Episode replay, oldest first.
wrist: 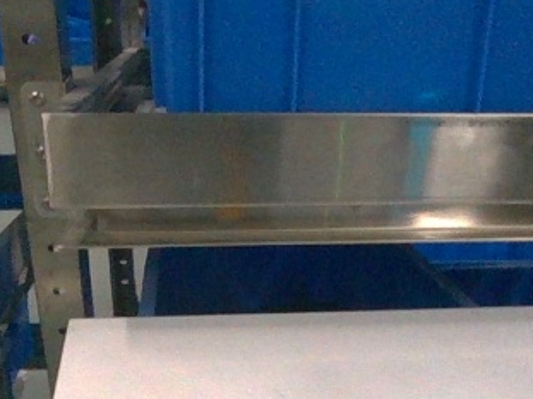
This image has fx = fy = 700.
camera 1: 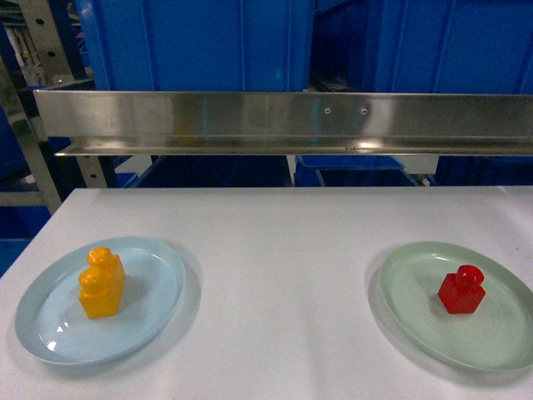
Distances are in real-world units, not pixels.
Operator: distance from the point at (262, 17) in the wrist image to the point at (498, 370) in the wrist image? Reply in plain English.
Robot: About 317mm apart.
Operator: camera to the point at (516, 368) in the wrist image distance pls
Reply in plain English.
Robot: That's 534mm.
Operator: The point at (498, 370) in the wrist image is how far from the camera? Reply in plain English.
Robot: Its depth is about 530mm.
